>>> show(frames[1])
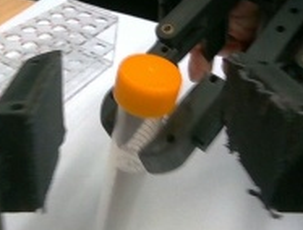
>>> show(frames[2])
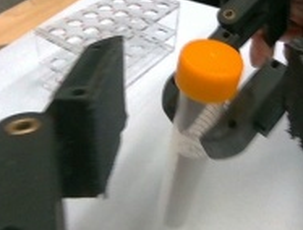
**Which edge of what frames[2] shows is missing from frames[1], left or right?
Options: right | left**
left

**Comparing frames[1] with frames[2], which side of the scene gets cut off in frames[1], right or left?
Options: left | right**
left

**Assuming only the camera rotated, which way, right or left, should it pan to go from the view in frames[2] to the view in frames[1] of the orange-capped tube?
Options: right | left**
right

